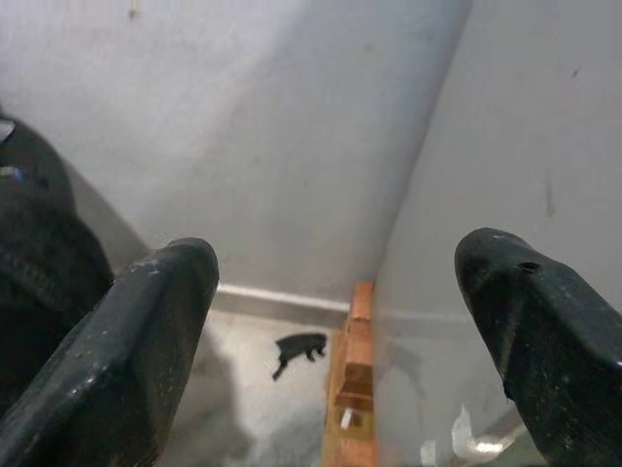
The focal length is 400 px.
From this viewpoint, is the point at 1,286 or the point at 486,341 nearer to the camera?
the point at 486,341

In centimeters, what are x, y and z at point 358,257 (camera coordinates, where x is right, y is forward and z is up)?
(8.9, 80.4, -4.5)

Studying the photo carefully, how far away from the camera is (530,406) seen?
0.243 ft

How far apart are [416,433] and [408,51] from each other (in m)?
0.467

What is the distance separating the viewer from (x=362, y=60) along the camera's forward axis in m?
0.541

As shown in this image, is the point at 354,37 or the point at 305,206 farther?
the point at 305,206

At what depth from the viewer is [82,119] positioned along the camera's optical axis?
0.646 meters

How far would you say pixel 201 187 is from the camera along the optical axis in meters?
0.718

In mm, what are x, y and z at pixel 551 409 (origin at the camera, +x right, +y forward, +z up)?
(41, 68, -30)

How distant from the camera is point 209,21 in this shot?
52.9 centimetres

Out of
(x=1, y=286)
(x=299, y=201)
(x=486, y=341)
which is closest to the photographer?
(x=486, y=341)

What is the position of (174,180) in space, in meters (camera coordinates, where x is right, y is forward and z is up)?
(-0.252, 0.714, 0.099)

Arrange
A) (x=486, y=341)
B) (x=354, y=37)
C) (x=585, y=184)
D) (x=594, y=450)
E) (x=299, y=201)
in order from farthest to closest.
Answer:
(x=299, y=201) → (x=354, y=37) → (x=585, y=184) → (x=486, y=341) → (x=594, y=450)

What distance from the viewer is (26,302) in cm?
39.0

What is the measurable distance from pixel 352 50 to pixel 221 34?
18.1 centimetres

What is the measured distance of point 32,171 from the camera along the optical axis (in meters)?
0.519

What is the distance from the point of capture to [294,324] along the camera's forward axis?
36.97 inches

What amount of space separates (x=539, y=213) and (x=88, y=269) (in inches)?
18.77

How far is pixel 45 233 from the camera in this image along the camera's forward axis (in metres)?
0.437

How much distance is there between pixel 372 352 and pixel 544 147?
0.528m

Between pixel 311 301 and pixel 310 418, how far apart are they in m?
0.242

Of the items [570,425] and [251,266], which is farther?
[251,266]

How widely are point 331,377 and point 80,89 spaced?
2.326 feet
